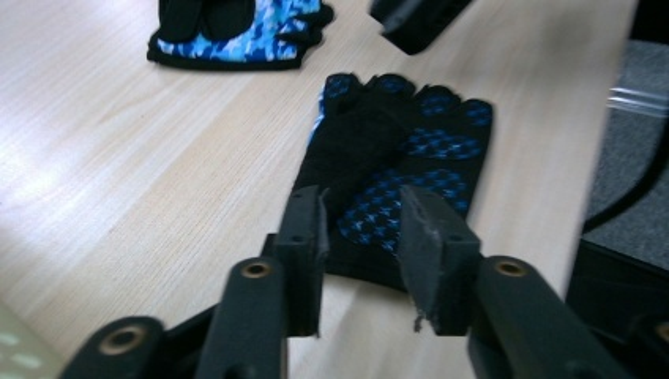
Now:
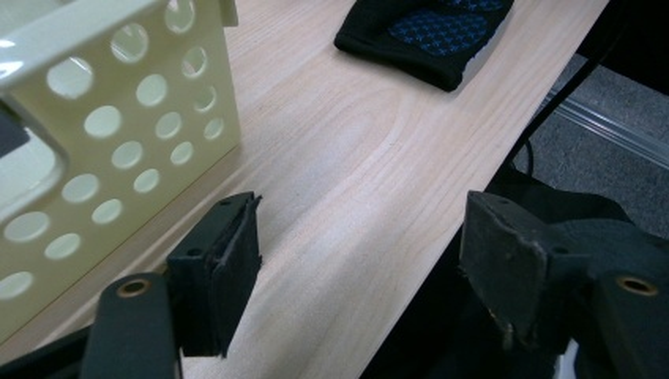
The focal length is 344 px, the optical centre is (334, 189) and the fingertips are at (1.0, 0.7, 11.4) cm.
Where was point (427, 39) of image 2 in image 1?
[390, 232]
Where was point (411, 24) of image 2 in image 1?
[366, 208]
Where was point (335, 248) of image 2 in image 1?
out of view
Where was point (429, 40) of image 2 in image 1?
[393, 233]
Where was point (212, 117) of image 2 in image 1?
out of view
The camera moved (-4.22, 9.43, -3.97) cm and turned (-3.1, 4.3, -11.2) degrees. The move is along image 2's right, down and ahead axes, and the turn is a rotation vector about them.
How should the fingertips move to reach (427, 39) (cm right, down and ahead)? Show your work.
Same point in image 1: (390, 232)
Lens distortion: small
Corrected for the turn = (390, 232) rotated by (3.1, -4.3, 11.2) degrees = (356, 220)
Disparity in y = 220 − 39 = 181 px
Pixels from centre = 220 − 189 = 31 px
Depth = (focal length × move down − pixels from centre × move ahead) ÷ disparity = (344 × 9.43 − 31 × (-3.97)) ÷ 181 = (3243.92 − (-123.07)) ÷ 181 = 3366.99 ÷ 181 = 18.6 cm
Right of the camera = (x − centre x) × depth ÷ focal length = (427 − 334) × 18.6 ÷ 344 = 5.0 cm
Down from the camera = (y − centre y) × depth ÷ focal length = (39 − 189) × 18.6 ÷ 344 = -8.1 cm
From the fingertips = (right, down, depth) − fingertips = (5.0, -8.1, 18.6) − (1.0, 0.7, 11.4) = (4.0, -8.8, 7.2) cm
Is that point where the fingertips would close? no
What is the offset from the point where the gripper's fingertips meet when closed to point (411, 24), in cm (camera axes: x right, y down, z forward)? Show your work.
Same point in image 1: (366, 208)
Lens distortion: small
Corrected for the turn = (366, 208) rotated by (3.1, -4.3, 11.2) degrees = (338, 193)
Disparity in y = 193 − 24 = 169 px
Pixels from centre = 193 − 189 = 4 px
Depth = (focal length × move down − pixels from centre × move ahead) ÷ disparity = (344 × 9.43 − 4 × (-3.97)) ÷ 169 = (3243.92 − (-15.88)) ÷ 169 = 3259.8 ÷ 169 = 19.3 cm
Right of the camera = (x − centre x) × depth ÷ focal length = (411 − 334) × 19.3 ÷ 344 = 4.3 cm
Down from the camera = (y − centre y) × depth ÷ focal length = (24 − 189) × 19.3 ÷ 344 = -9.3 cm
From the fingertips = (right, down, depth) − fingertips = (4.3, -9.3, 19.3) − (1.0, 0.7, 11.4) = (3.3, -10.0, 7.9) cm
Is that point where the fingertips would close? no
